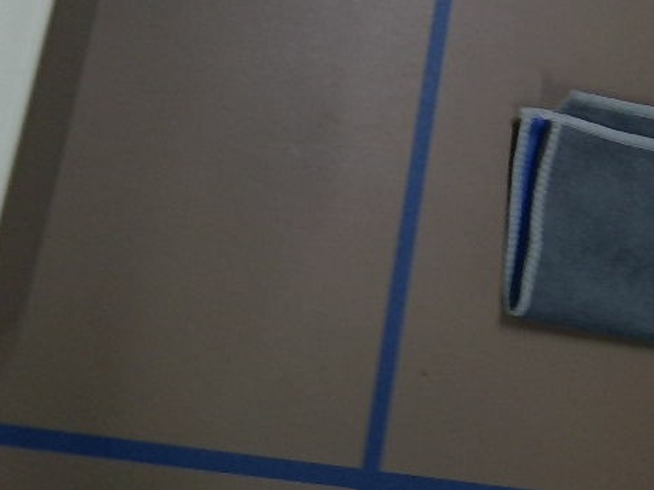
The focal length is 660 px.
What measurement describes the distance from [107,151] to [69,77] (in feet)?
0.146

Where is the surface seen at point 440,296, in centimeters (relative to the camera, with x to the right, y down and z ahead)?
(6.3, 2.9, 36.5)

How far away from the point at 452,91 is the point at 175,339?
205mm

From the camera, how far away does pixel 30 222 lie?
33.8cm

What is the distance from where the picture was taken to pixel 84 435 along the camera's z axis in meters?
0.335

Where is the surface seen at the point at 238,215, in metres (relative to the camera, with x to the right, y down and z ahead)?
(-0.047, -0.016, 0.353)

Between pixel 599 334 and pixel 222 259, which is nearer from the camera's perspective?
pixel 222 259

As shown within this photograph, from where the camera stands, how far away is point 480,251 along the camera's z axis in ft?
1.212

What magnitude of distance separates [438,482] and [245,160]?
202mm

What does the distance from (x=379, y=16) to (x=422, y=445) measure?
0.239 metres

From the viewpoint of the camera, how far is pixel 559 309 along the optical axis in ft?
1.208

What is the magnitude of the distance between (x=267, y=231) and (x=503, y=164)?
5.51 inches

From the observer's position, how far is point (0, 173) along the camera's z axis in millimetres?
335

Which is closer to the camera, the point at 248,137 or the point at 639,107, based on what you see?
the point at 248,137

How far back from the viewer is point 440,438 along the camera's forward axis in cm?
36.1

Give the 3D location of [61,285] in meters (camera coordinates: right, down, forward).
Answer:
(-0.135, 0.021, 0.338)

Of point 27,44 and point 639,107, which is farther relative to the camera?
point 639,107

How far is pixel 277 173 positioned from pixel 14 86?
5.62 inches

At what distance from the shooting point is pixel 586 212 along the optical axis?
14.65 inches

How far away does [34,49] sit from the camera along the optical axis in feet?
1.111

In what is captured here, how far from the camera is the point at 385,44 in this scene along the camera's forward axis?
370 mm
